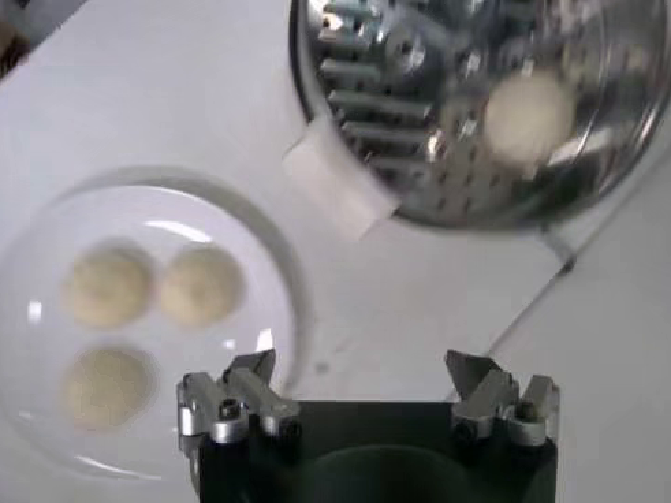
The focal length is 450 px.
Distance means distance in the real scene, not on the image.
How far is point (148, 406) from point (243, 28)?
405mm

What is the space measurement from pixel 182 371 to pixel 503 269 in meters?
0.38

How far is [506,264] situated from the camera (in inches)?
21.05

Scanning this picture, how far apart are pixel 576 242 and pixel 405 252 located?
0.731ft

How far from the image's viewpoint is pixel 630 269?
51.5 centimetres

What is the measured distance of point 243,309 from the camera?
474mm

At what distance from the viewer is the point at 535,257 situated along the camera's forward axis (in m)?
0.54

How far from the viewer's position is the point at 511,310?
21.23 inches

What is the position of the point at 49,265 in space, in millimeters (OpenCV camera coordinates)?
(-282, 14, 442)

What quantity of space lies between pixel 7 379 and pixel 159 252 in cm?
19.0

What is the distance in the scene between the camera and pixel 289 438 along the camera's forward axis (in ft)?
0.48

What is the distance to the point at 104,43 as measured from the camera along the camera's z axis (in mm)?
445

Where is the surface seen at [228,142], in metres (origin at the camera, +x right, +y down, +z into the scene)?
(-0.111, -0.113, 0.470)

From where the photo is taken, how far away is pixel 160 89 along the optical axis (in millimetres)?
455

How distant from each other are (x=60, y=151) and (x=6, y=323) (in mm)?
176

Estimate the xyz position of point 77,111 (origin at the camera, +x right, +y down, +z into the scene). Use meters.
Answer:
(-0.255, -0.138, 0.443)

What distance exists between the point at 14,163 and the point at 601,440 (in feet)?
2.26

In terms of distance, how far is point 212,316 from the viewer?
468mm
